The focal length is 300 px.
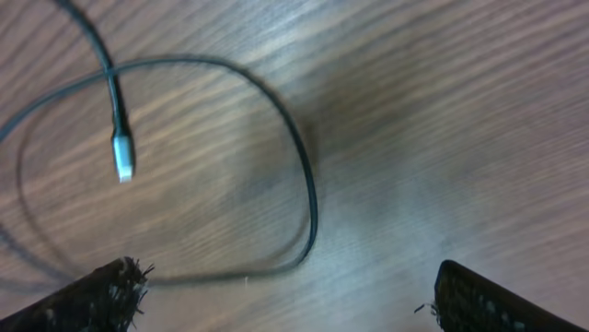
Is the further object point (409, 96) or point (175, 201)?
point (175, 201)

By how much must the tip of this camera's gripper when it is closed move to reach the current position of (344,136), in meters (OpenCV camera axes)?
(0.032, -0.052, 0.083)

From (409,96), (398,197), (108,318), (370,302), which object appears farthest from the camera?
(370,302)

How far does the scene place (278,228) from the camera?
0.204 metres

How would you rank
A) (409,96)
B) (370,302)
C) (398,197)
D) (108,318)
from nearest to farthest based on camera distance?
(108,318)
(409,96)
(398,197)
(370,302)

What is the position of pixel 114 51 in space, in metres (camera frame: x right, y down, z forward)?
(-0.105, -0.067, 0.175)

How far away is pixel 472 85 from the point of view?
0.162 metres

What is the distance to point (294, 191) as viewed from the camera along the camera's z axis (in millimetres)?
193

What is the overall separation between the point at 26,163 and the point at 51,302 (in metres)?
0.199

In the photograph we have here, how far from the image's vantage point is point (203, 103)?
0.180 meters

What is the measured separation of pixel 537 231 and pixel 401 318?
4.24 inches

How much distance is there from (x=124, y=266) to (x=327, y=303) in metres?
0.172

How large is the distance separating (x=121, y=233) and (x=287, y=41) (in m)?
0.181

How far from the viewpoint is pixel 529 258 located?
192 millimetres

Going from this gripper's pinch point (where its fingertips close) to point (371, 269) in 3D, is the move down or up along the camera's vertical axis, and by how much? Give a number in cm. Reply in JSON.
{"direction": "down", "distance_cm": 3.8}

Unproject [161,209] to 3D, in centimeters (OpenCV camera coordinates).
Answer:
(-9.1, 3.2, 20.9)

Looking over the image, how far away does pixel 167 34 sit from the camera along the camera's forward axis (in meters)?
0.169

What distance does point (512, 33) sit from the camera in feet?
0.497

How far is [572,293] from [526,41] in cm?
17.0

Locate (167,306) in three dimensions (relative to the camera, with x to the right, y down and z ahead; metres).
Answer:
(-0.100, 0.114, 0.239)

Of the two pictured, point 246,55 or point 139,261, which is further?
point 139,261

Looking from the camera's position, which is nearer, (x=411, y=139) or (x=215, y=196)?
(x=411, y=139)

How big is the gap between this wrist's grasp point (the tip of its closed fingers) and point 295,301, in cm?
14.6

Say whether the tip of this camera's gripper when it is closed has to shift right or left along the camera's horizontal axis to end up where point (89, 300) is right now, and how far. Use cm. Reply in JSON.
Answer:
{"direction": "left", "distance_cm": 4.8}

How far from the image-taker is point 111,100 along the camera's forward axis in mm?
184

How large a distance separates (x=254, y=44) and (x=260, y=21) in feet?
0.041

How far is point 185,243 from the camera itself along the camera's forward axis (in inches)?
8.51
